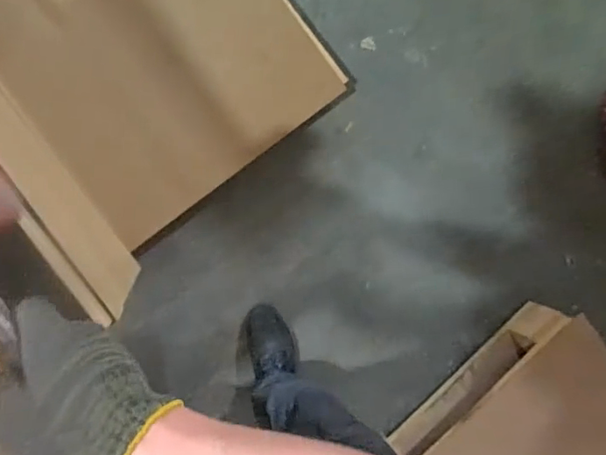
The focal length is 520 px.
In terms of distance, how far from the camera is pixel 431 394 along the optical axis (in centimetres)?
132.5

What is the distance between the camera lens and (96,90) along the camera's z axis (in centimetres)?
95.6

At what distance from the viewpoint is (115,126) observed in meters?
0.973

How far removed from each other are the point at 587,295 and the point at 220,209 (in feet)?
3.609

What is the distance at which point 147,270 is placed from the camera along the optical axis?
1160 millimetres

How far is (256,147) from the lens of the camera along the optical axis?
3.408 feet

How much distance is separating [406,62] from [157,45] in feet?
2.010

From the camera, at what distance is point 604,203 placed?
1452 mm

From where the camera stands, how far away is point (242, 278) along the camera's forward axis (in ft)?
3.803

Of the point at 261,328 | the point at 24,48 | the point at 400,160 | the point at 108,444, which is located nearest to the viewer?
the point at 108,444

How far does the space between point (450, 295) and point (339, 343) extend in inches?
12.17

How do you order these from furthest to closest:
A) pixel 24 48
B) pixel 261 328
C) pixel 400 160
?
1. pixel 400 160
2. pixel 261 328
3. pixel 24 48

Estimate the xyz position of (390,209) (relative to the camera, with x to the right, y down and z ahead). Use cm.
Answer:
(21.3, -5.1, 130.9)

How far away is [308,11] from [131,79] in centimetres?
45.3

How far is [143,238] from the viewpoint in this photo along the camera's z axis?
3.291ft

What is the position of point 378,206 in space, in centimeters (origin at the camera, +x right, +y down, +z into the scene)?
(18.4, -5.8, 130.1)

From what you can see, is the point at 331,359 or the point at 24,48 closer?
the point at 24,48

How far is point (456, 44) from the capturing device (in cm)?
123.8

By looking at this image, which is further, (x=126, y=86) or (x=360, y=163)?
(x=360, y=163)

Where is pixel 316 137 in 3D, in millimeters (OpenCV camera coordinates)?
(30, -212, 1186)

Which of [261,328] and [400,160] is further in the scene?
[400,160]

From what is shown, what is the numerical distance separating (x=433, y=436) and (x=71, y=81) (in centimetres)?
112.1

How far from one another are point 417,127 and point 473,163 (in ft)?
0.551
